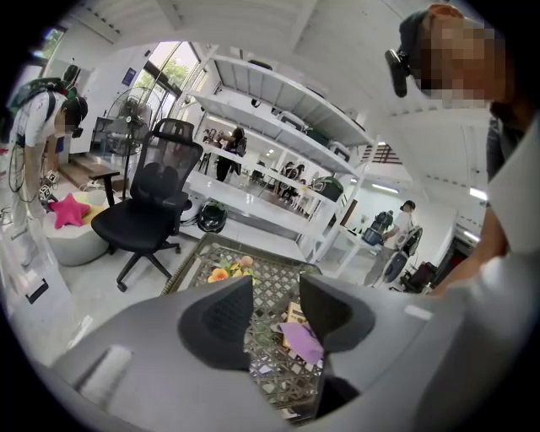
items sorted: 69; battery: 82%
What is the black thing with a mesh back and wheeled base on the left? An office chair
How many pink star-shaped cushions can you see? One
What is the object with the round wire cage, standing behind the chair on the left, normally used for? Blowing air to cool people
At what distance from the camera does pixel (176,279) appear? About 0.29 metres.
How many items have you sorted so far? 69 items
Report the depth value at pixel (228,215). About 1.77 metres.
Ranking the spot seen at (295,312) and pixel (342,187) by distance from the camera, which comes out farther? Pixel (342,187).
